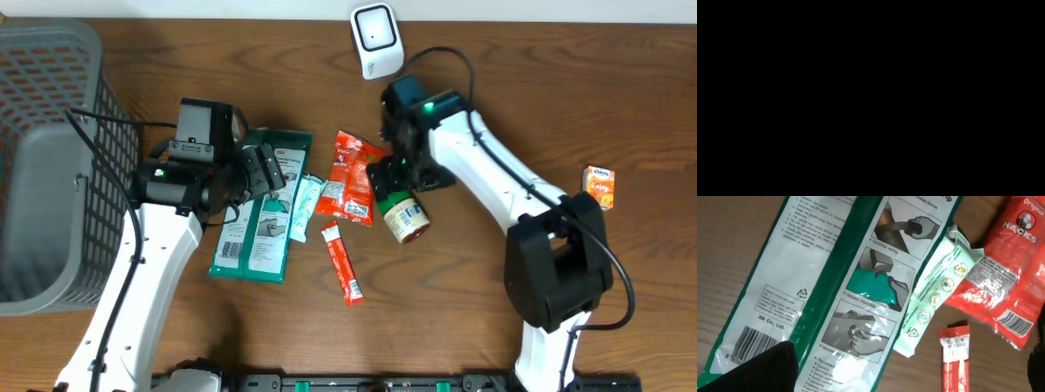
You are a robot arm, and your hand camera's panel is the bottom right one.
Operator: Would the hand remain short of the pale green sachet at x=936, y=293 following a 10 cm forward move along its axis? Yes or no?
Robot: Yes.
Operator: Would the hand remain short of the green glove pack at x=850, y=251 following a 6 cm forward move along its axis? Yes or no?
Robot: Yes.
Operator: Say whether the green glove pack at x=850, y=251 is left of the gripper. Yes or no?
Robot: Yes.
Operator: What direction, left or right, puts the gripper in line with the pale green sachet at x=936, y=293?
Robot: right
